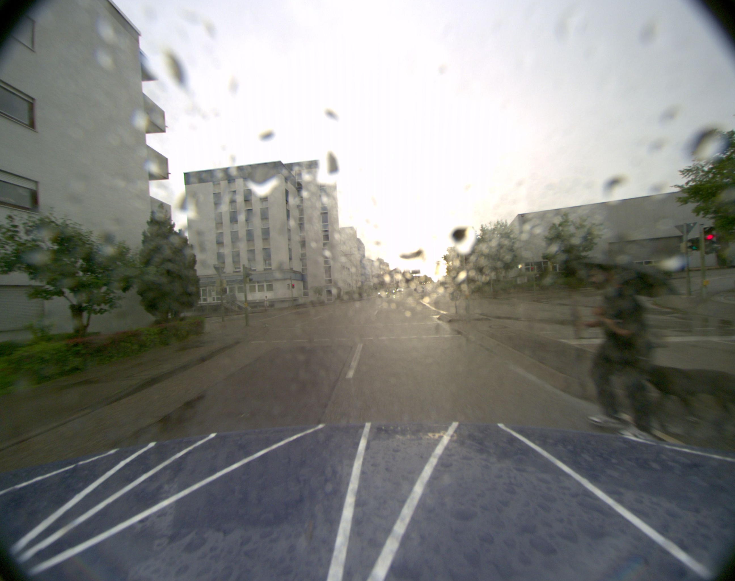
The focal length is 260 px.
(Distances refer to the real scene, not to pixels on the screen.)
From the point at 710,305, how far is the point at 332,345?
17.4 meters

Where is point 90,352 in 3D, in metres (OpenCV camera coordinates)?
(-6.11, 1.30, 5.67)

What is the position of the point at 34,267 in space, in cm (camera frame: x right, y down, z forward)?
(-815, -62, 628)

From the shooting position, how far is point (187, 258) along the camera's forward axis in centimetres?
1029

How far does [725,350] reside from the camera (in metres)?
5.62

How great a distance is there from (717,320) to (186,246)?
65.3ft

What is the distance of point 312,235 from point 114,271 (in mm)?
32978

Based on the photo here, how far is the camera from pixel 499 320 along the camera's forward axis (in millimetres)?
12305

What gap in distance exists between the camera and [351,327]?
11717 mm

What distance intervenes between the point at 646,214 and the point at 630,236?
356 centimetres

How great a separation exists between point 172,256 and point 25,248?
11.4 ft

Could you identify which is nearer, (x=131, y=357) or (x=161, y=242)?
(x=131, y=357)

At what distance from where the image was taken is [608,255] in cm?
3818

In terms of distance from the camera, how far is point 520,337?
751cm

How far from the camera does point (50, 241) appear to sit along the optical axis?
282 inches

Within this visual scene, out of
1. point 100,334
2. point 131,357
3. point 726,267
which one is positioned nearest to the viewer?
point 131,357

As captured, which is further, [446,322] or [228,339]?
[446,322]

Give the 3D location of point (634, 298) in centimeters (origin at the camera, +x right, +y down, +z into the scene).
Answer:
(260, 5, 253)

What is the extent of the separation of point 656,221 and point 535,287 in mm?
22889

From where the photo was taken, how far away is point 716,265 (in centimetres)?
3466

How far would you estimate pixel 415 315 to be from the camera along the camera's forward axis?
15720mm

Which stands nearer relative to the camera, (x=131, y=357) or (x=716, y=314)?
(x=131, y=357)

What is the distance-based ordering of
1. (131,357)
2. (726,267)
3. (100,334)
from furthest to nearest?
(726,267) > (100,334) > (131,357)
